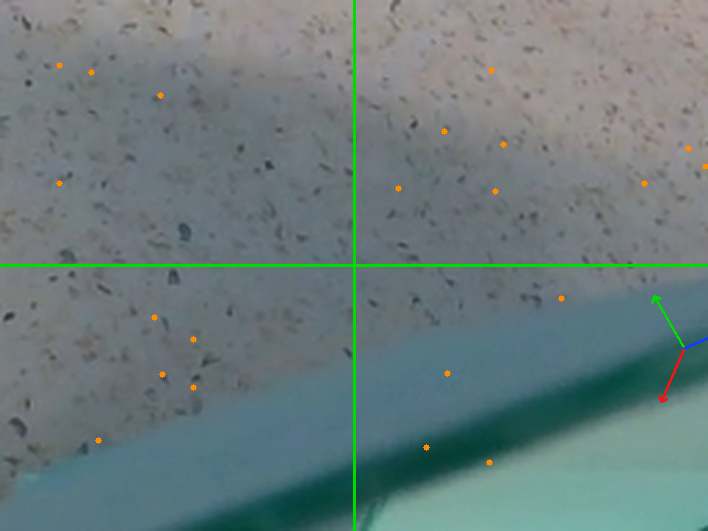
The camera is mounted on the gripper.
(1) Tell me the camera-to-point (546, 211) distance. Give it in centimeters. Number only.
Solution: 28.0
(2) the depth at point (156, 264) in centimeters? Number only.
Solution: 22.1
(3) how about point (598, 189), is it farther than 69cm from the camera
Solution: Nope
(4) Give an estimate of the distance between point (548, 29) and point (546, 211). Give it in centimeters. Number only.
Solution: 6.7
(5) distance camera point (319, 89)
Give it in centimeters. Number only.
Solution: 26.7
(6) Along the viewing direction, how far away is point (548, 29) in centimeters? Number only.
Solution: 31.9
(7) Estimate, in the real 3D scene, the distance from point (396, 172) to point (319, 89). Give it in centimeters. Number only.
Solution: 2.8
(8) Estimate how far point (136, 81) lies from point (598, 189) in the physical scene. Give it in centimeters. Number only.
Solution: 12.6
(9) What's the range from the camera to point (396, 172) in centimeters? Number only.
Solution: 26.4
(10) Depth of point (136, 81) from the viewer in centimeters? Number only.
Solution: 24.3
